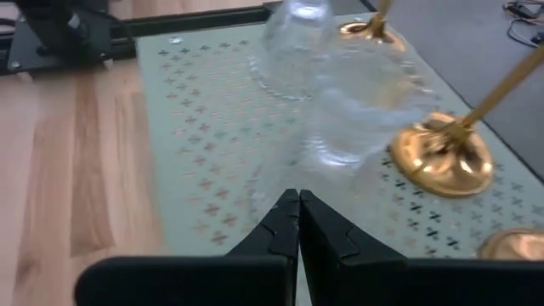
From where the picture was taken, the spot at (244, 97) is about 197 mm away.
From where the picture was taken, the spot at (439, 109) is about 206 mm away.
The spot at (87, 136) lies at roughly 343 mm from the camera.
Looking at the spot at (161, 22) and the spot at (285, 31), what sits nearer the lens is the spot at (285, 31).
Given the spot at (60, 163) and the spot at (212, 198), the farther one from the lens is the spot at (60, 163).
